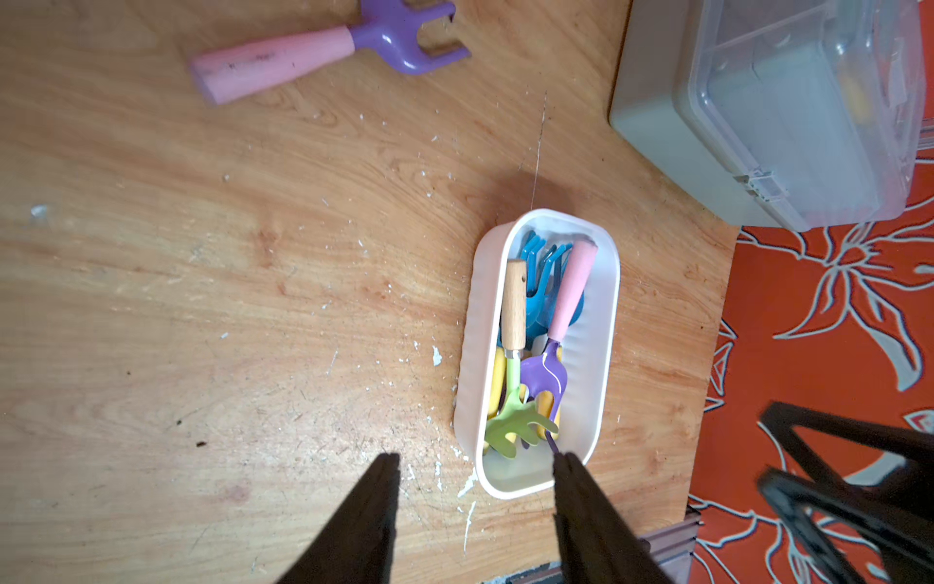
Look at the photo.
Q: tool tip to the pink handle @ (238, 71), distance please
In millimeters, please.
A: Around 247 millimeters.
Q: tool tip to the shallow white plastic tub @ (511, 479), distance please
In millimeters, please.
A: Around 249 millimeters.
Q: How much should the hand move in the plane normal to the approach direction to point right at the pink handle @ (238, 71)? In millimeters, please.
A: 143 millimeters left, 106 millimeters up.
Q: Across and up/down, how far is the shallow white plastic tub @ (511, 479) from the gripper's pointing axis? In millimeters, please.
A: 37 millimeters right, 206 millimeters down.
